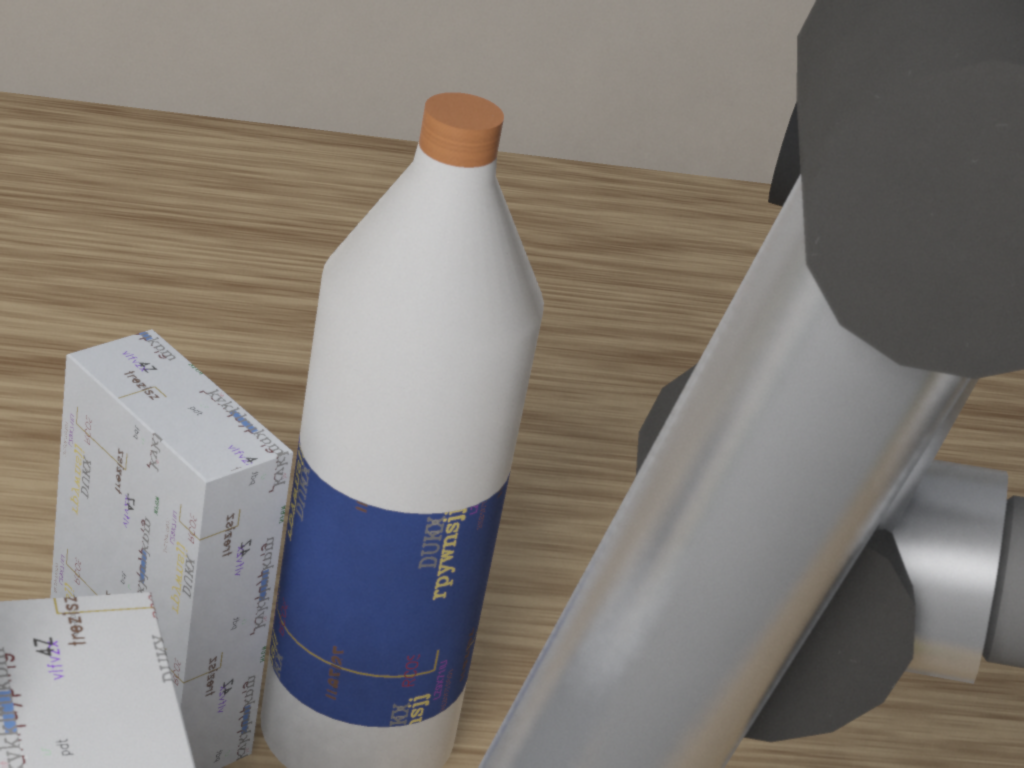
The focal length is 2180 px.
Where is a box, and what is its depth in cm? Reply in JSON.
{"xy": [175, 523], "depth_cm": 86.6}
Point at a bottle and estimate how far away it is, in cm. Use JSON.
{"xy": [403, 459], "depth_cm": 84.8}
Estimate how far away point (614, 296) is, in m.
1.337
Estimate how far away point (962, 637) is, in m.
0.656
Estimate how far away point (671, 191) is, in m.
1.465
